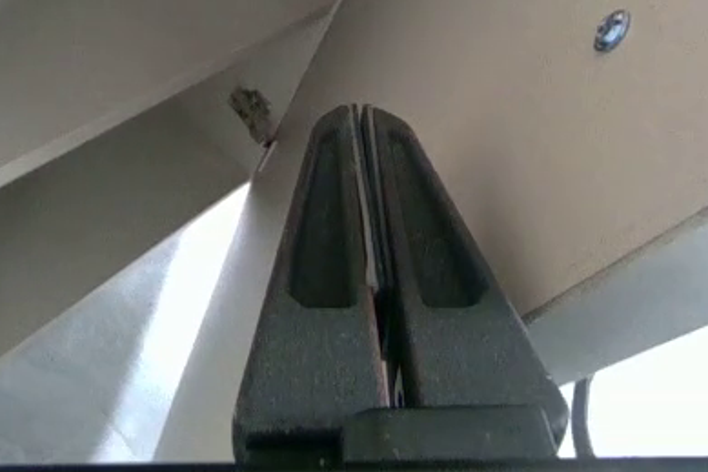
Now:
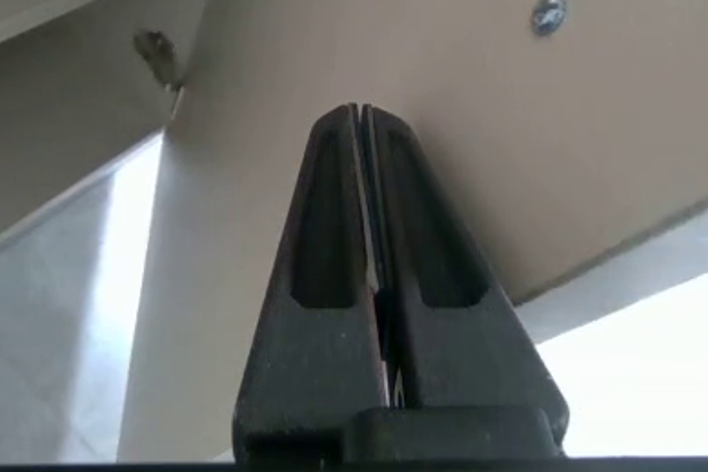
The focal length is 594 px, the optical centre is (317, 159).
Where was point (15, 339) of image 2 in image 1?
[104, 388]
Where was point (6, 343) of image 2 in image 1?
[96, 392]
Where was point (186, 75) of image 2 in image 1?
[279, 131]
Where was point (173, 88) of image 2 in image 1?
[266, 144]
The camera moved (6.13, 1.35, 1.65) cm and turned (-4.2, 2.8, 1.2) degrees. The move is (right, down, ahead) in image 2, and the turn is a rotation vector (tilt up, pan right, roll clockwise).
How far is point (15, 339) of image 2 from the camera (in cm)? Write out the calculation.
Match in image 1: (104, 388)
Lens distortion: small
Corrected for the turn = (104, 388) rotated by (4.2, -2.8, -1.2) degrees = (81, 348)
Parallax in x = 81 - 15 = 66 px
Pixels from centre = 81 - 317 = -236 px
Depth = (focal length * move right - pixels from centre * move ahead) / parallax = (594 * 6.13 - (-236) * 1.65) / 66 = (3641.22 - (-389.4)) / 66 = 4030.62 / 66 = 61.1 cm
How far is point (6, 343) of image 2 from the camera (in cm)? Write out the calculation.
Match in image 1: (96, 392)
Lens distortion: small
Corrected for the turn = (96, 392) rotated by (4.2, -2.8, -1.2) degrees = (73, 352)
Parallax in x = 73 - 6 = 67 px
Pixels from centre = 73 - 317 = -244 px
Depth = (focal length * move right - pixels from centre * move ahead) / parallax = (594 * 6.13 - (-244) * 1.65) / 67 = (3641.22 - (-402.6)) / 67 = 4043.82 / 67 = 60.4 cm
